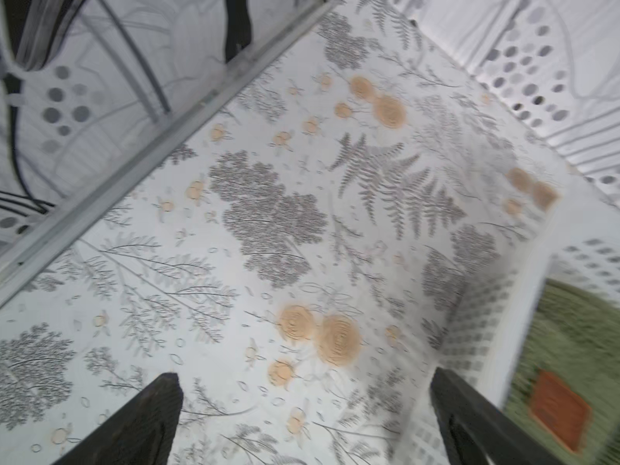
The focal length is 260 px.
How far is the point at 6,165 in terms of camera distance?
195mm

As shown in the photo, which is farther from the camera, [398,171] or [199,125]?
[398,171]

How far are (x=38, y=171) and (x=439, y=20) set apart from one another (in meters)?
0.47

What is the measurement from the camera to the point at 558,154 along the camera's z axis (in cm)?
35.4

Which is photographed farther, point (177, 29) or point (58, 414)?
point (177, 29)

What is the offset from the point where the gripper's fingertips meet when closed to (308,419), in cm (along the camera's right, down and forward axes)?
(0.1, 9.3, 12.0)

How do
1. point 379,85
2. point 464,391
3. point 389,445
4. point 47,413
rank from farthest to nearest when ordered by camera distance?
point 379,85, point 389,445, point 47,413, point 464,391

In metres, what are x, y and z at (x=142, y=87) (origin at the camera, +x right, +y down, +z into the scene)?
(-0.163, -0.132, 0.250)

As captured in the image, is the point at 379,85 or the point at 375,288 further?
the point at 379,85

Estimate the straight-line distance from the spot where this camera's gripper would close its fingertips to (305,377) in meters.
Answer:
0.14

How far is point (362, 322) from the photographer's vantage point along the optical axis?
0.799 ft

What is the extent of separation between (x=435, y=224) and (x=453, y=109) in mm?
149

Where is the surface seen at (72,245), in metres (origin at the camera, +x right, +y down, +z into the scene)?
(-0.192, 0.010, 0.206)

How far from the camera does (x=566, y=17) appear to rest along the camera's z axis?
0.945ft

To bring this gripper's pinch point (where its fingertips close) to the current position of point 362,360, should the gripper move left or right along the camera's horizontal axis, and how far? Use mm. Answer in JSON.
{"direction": "right", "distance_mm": 50}

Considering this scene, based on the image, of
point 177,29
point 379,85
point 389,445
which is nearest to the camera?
point 389,445

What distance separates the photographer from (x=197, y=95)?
0.31m

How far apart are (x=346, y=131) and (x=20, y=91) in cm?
26.5

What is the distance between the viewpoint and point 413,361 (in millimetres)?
246

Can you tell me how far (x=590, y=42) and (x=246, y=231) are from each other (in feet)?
1.34

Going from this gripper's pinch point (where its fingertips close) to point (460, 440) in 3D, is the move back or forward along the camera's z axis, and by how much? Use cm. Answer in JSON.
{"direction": "back", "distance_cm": 2.5}

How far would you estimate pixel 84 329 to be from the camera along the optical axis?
195mm

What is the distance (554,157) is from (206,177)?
42.9cm

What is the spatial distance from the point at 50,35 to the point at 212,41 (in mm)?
155

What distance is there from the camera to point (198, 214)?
23.3 cm

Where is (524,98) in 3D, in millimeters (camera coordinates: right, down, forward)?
(281, -165, 354)

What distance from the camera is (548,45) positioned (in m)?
0.31
